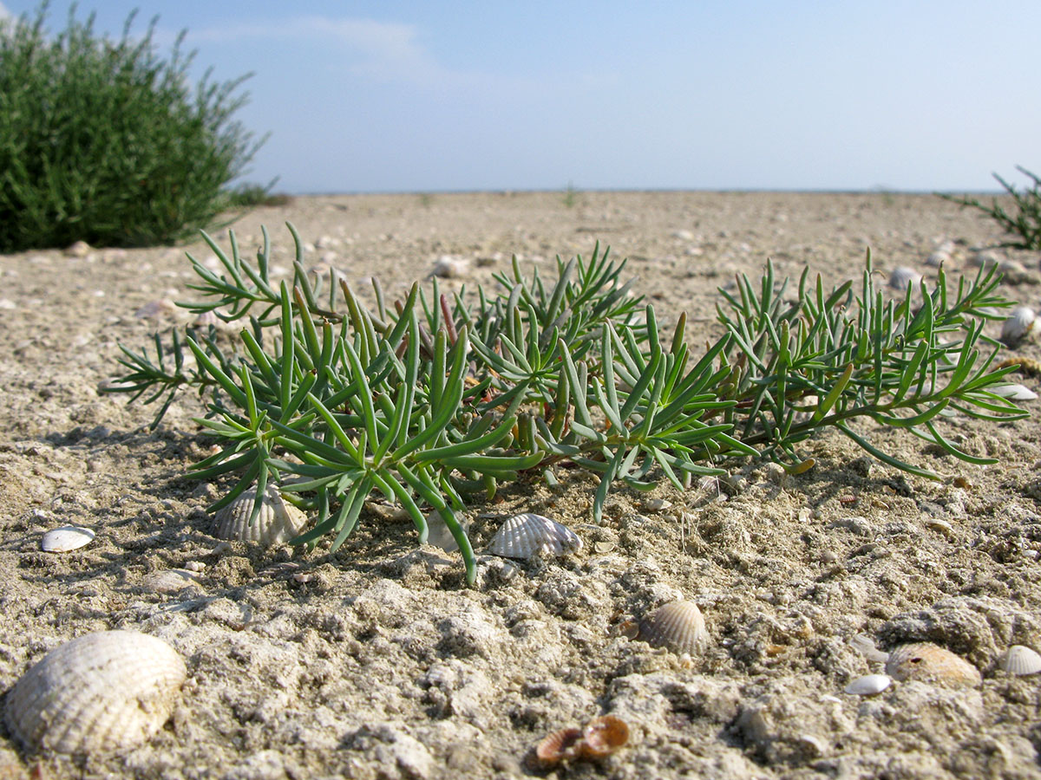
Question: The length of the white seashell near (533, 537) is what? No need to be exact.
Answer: About 22 mm

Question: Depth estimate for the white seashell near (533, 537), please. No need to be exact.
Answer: About 283 mm

